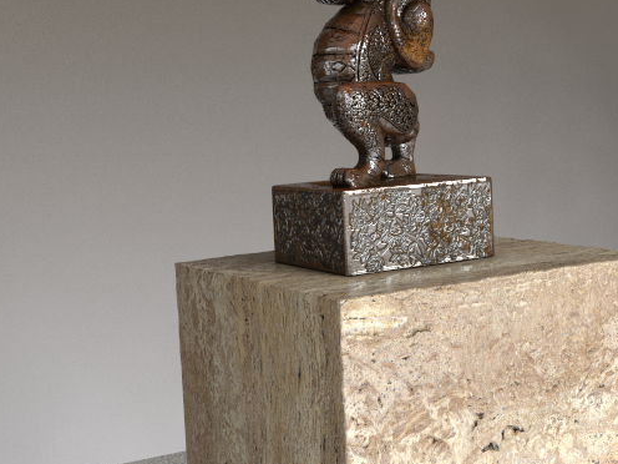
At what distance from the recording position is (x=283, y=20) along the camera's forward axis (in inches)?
111

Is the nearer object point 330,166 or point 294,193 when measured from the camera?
point 294,193

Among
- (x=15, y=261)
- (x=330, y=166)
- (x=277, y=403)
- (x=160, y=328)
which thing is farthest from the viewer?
(x=330, y=166)

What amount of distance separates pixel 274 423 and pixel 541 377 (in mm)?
222

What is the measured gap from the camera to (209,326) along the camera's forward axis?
1.01 meters

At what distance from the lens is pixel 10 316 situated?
250cm

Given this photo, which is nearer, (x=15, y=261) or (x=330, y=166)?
(x=15, y=261)

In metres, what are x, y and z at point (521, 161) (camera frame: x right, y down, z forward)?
(0.61, -0.21, 3.27)

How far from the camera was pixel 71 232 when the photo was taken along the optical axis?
2.56 m

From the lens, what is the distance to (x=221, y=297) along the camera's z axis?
99 centimetres

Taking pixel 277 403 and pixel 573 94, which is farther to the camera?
pixel 573 94

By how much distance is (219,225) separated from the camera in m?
2.77

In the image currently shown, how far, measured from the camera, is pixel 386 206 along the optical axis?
3.12 ft

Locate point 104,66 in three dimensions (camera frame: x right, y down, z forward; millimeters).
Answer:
(-484, -391, 2572)

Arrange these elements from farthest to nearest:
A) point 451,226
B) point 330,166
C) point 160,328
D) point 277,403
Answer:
point 330,166
point 160,328
point 451,226
point 277,403

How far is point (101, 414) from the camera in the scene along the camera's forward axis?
2634 mm

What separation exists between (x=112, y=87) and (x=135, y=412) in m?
0.79

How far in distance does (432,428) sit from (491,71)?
7.97 feet

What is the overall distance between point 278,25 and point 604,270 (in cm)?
196

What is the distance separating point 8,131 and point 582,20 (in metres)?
1.79

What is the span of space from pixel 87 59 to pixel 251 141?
48 centimetres

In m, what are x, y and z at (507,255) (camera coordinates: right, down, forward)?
(0.18, 0.02, 1.02)

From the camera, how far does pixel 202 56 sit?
2.71 metres
